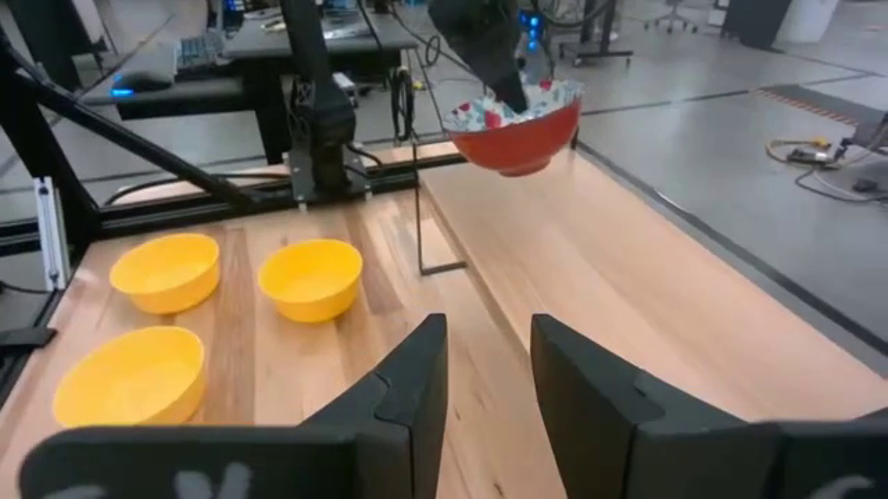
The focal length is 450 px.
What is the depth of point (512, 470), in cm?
37.8
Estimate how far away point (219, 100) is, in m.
1.08
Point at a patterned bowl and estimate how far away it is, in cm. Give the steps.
Location: (509, 140)
Endpoints: (457, 147), (579, 117)
Span in pixels = √((579 − 457)² + (147 − 117)²) = 126 px
Actual span ≈ 10.1 cm
Depth = focal length × actual span / span in pixels = 450 × 10.1 / 126 = 36.1 cm
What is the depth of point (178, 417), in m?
0.40
